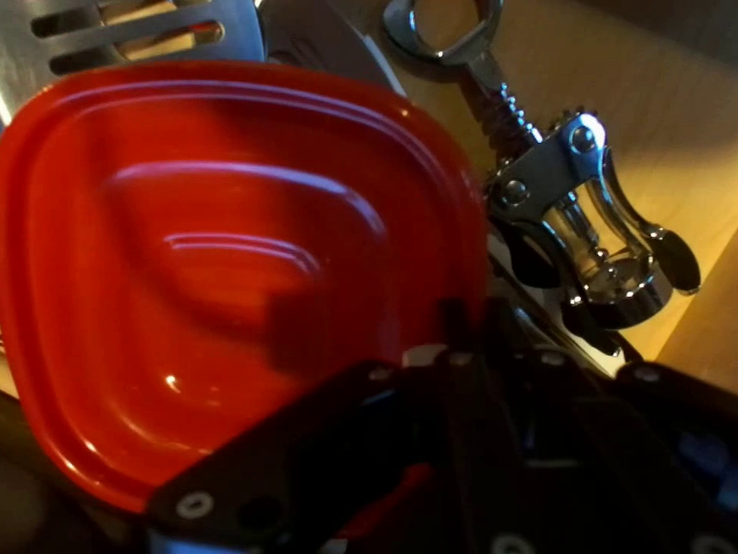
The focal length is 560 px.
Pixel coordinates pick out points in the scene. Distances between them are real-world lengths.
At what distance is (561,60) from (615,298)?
0.103 meters

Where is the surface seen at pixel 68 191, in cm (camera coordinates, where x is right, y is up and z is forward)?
(-9.1, 2.6, 17.0)

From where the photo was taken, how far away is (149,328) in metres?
0.192

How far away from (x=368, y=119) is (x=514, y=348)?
70 millimetres

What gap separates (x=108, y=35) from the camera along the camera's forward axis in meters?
0.166

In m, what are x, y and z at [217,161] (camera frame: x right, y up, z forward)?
(-0.045, 0.034, 0.166)

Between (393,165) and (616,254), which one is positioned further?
(616,254)

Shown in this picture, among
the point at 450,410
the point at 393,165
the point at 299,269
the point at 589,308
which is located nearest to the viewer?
the point at 450,410

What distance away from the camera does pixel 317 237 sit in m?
0.178

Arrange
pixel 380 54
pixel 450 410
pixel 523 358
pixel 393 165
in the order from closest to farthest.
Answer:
1. pixel 450 410
2. pixel 523 358
3. pixel 393 165
4. pixel 380 54

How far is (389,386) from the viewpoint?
11.6cm

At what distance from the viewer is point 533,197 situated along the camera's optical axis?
0.782ft

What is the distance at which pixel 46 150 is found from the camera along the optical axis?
0.161 m

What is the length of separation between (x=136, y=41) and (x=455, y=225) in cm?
11.1

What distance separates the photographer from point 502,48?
0.750ft

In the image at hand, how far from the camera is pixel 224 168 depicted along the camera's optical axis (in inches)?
6.61

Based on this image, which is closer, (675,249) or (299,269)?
(299,269)

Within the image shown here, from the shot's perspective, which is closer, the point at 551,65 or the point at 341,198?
the point at 341,198

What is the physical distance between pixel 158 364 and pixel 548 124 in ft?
0.605

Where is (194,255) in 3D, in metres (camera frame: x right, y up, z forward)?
(-0.057, 0.007, 0.183)

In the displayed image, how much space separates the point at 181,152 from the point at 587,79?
16.9 cm

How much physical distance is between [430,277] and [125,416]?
0.377 ft

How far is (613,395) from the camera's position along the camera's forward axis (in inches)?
4.49
